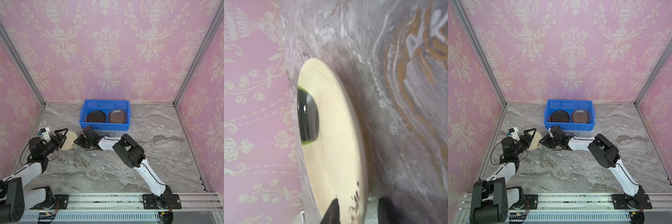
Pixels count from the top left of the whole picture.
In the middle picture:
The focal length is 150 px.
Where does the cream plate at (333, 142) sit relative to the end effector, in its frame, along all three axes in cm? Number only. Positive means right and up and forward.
[-2.4, +0.7, +5.9]
